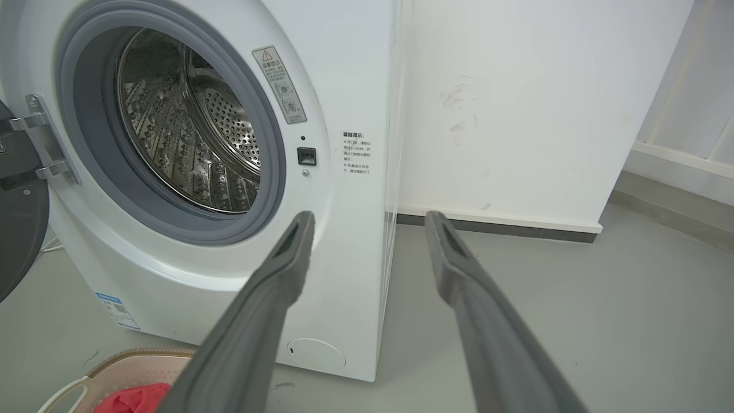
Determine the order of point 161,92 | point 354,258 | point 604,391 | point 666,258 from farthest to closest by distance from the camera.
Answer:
point 666,258, point 161,92, point 604,391, point 354,258

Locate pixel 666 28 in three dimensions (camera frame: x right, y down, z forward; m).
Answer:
(0.742, -0.428, 0.643)

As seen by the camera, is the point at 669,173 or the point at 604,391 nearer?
the point at 604,391

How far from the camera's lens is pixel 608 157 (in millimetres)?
823

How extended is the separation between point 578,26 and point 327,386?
1028 millimetres

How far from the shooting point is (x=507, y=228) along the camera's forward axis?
997 mm

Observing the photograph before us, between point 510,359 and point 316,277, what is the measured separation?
1.263ft

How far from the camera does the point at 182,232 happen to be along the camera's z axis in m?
0.46

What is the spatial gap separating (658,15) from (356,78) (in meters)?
0.87

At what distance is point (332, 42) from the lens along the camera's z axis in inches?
10.32

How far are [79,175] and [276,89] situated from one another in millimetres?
396

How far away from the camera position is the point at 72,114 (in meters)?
0.39

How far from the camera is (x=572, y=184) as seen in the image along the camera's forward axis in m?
0.88

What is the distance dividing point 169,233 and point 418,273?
642 mm

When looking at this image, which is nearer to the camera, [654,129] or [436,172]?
[436,172]

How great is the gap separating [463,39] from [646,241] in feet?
3.13

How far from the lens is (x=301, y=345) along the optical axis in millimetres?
530

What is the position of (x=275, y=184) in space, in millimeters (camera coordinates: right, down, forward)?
(-118, -25, 375)

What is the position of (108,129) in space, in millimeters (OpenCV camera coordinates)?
(-414, -118, 444)

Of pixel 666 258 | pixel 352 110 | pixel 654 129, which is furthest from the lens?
pixel 654 129

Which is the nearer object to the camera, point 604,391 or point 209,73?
point 604,391

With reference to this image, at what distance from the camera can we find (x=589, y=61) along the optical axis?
716 millimetres

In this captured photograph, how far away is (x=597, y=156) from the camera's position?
0.83m
